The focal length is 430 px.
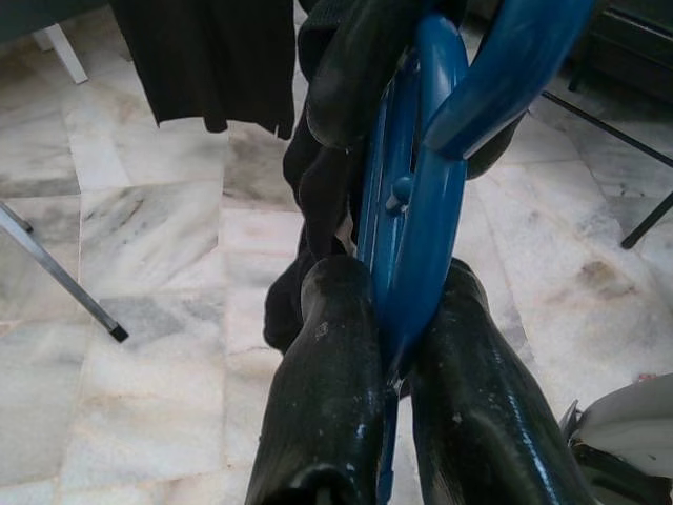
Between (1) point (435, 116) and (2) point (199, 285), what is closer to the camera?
(1) point (435, 116)

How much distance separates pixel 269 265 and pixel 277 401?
0.874 metres

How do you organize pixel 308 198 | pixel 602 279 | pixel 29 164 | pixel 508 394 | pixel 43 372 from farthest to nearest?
pixel 29 164, pixel 602 279, pixel 43 372, pixel 308 198, pixel 508 394

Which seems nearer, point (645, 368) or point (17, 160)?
point (645, 368)

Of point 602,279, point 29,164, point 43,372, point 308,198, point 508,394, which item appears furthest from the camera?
point 29,164

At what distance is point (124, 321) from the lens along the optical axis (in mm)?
848

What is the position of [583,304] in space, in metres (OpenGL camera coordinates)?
(0.505, -0.104, -0.898)

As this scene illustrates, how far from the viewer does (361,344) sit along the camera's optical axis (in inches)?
2.51

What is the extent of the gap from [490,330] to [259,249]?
900 mm

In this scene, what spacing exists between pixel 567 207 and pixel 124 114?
119.2 cm

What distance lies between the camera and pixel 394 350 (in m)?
0.073

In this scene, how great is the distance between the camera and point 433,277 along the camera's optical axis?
0.066 metres

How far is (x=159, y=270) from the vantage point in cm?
90.9

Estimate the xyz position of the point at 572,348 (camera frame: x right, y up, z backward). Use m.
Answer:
(0.455, -0.186, -0.846)

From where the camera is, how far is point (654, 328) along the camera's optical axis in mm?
877

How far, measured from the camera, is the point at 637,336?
34.14 inches

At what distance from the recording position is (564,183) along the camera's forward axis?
106.5 cm

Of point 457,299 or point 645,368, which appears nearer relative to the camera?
point 457,299

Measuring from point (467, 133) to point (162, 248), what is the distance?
97.5cm

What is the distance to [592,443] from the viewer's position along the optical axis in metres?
0.378

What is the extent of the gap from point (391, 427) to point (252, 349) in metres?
0.775

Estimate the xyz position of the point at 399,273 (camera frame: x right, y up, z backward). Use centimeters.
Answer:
(0.9, -0.3, -6.9)

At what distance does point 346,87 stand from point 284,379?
0.066 m
